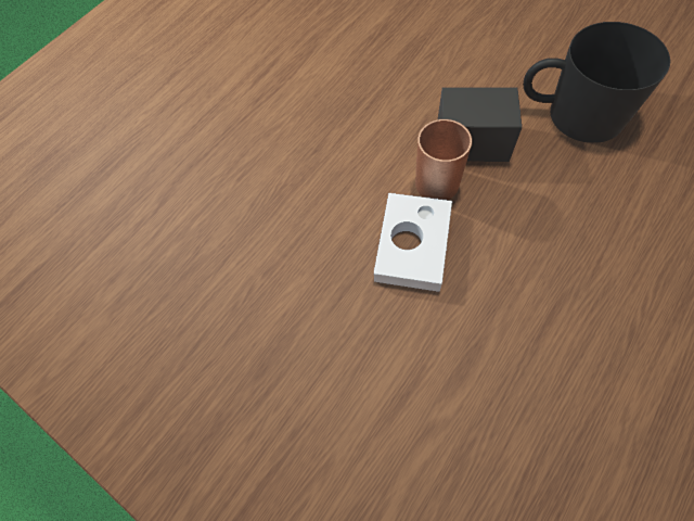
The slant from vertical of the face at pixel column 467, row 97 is 90 deg.
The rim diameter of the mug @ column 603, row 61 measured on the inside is 9.7cm.
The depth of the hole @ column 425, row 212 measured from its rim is 0.8cm.
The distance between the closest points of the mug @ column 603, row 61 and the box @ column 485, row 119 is 2.3cm.
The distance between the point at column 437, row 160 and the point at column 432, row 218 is 6.5cm.
